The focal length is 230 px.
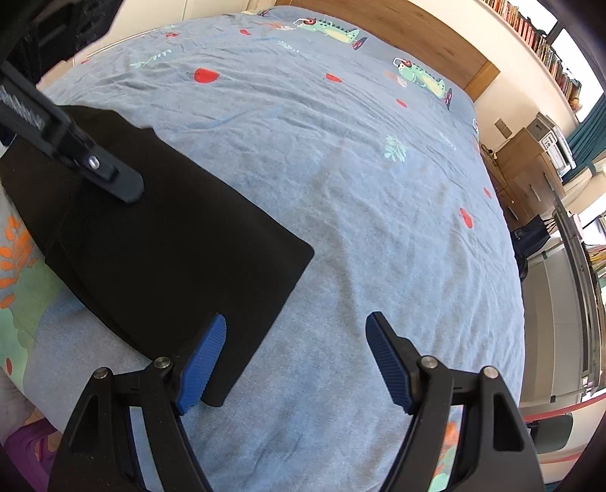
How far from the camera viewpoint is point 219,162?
8.73 inches

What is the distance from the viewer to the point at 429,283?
0.25 metres

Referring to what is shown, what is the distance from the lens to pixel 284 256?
200 millimetres

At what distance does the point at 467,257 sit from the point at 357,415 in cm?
30.0

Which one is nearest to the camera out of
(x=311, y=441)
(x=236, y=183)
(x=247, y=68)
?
(x=311, y=441)

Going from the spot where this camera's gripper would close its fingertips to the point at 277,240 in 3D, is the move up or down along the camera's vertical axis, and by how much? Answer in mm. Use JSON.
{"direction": "up", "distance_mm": 47}

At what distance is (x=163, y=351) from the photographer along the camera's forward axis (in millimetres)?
138

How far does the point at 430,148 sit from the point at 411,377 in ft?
1.80

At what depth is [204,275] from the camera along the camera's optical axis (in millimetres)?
169

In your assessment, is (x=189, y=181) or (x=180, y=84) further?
(x=180, y=84)

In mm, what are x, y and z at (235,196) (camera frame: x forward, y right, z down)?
(209, -56, -54)

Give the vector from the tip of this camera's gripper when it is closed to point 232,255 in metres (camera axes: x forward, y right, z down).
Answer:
(0.054, -0.052, -0.035)

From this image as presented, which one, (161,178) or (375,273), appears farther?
(375,273)

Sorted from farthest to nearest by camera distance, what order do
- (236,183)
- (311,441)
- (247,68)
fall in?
1. (247,68)
2. (236,183)
3. (311,441)

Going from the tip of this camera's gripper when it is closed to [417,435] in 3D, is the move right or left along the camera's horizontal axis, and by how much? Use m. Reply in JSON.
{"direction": "right", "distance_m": 0.031}

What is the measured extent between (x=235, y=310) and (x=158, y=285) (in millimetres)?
64

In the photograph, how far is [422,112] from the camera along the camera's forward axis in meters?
0.58

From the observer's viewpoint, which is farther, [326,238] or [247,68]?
[247,68]

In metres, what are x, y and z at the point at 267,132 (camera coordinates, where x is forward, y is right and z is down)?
(0.261, -0.034, -0.151)

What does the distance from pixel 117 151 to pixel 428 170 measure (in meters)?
0.50

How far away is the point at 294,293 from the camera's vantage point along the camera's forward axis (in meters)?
0.19

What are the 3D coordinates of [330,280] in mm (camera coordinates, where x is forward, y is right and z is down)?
(205, 31, 25)

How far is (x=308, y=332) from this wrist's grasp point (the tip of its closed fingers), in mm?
60

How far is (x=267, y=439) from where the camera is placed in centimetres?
13.6

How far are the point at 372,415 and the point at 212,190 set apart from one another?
25.8cm

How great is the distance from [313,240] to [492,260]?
0.40 metres

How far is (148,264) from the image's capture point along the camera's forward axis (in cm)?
15.6
